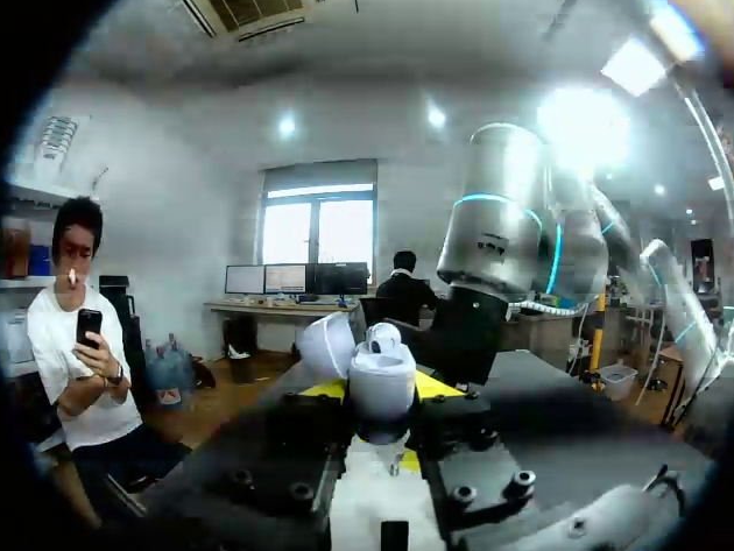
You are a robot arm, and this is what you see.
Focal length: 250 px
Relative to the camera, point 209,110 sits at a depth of 1.68 metres.
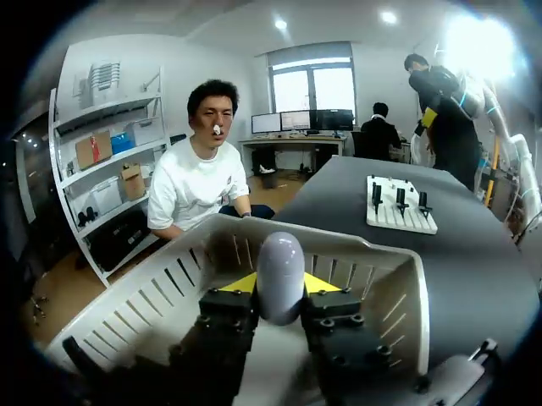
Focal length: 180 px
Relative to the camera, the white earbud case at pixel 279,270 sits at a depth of 0.08 metres.
